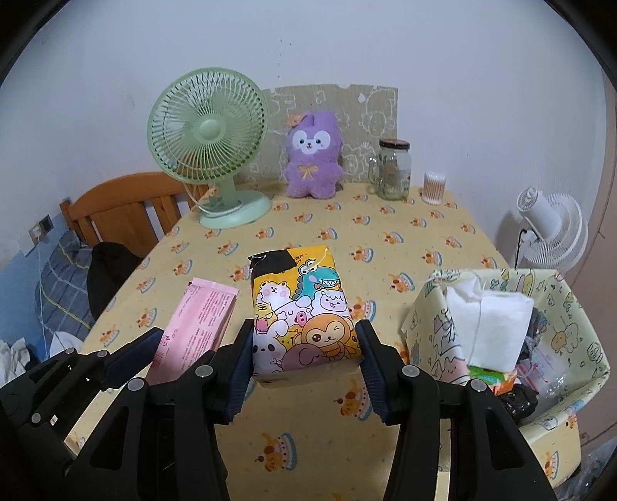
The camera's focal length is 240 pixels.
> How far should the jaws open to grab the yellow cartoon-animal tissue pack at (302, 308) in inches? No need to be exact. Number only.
2
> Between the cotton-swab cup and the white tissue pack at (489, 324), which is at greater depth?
cotton-swab cup
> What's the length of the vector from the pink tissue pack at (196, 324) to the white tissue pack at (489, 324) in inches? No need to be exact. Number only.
9
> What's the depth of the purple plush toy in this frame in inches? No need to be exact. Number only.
20
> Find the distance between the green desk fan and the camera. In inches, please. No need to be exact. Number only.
14
